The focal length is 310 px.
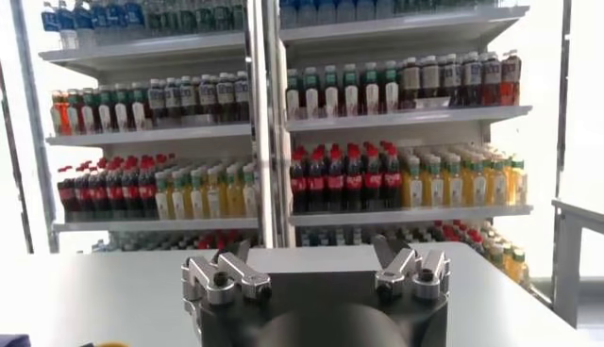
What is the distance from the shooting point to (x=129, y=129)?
1.274 metres

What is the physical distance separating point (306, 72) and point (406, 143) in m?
0.607

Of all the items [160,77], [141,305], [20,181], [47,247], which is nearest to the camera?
[141,305]

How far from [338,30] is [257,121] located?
45.9cm

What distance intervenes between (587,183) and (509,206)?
70.7cm

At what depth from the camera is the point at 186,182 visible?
1.266m

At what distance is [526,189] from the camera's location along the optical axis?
1117mm

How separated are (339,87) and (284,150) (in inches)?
12.52

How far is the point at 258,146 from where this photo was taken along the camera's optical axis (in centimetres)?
106.5

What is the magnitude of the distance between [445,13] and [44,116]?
7.553ft

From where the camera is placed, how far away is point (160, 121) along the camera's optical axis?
125.8 cm

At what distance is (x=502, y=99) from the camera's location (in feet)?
3.674

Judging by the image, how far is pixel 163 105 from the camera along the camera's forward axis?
125.2 cm

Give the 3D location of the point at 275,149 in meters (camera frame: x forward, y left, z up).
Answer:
(1.124, 0.109, 0.100)

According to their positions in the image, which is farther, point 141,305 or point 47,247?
point 47,247

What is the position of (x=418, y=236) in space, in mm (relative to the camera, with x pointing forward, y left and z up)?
(1302, -472, -245)

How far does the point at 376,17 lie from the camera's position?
46.12 inches

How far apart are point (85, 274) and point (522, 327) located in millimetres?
732

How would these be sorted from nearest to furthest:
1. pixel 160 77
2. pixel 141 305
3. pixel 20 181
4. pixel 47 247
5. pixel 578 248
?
1. pixel 141 305
2. pixel 578 248
3. pixel 20 181
4. pixel 160 77
5. pixel 47 247

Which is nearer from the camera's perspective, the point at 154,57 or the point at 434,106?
the point at 434,106

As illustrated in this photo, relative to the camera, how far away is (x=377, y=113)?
1180 millimetres

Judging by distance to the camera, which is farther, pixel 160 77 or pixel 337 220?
pixel 160 77

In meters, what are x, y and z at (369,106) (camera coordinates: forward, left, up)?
(1.167, -0.239, 0.266)
